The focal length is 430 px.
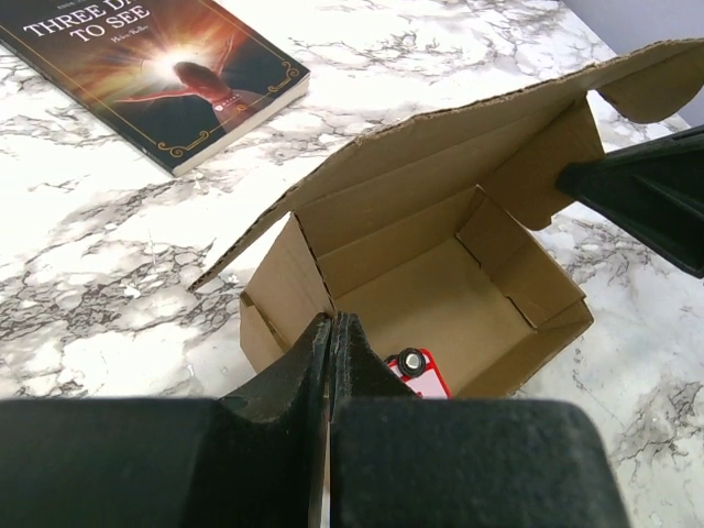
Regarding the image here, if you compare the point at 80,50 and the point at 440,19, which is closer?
the point at 80,50

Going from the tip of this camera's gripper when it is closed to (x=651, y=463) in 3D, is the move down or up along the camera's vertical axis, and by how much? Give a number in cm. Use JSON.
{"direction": "down", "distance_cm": 10.5}

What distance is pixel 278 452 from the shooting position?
0.048 metres

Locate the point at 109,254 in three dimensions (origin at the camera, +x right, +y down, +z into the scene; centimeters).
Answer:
(-14.3, -0.9, 24.8)

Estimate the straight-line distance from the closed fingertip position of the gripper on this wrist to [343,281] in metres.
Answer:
0.104

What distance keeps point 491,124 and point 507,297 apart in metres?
0.157

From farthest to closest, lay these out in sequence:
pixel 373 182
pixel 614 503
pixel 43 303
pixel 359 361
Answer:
1. pixel 43 303
2. pixel 373 182
3. pixel 359 361
4. pixel 614 503

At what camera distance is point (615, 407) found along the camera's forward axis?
0.938 feet

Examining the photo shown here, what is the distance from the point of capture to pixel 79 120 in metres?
0.291

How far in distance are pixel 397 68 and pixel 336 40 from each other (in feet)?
0.219

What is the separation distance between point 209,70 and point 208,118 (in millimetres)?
51

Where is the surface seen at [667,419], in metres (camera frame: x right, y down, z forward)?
(0.213, 0.103, 0.292)

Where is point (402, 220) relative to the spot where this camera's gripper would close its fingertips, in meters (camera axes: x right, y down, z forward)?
(0.033, -0.046, 0.089)

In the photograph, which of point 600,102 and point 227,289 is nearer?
point 227,289

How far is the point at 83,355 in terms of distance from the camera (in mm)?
217

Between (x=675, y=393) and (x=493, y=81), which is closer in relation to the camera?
(x=675, y=393)

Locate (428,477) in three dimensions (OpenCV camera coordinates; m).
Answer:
(0.005, 0.015, 0.030)

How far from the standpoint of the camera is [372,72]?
1.344 ft

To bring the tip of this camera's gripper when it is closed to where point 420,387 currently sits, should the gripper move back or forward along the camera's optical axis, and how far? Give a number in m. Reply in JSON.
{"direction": "forward", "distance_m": 0.084}

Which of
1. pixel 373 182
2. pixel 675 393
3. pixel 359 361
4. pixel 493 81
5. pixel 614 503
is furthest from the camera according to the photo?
pixel 493 81

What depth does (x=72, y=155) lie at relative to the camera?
0.275 meters

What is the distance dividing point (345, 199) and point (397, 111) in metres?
0.249

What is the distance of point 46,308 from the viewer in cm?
22.4

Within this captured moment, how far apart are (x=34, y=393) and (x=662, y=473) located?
360mm

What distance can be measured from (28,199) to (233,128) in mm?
135

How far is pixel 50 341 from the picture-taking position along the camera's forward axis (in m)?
0.216

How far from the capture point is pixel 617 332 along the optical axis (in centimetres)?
32.1
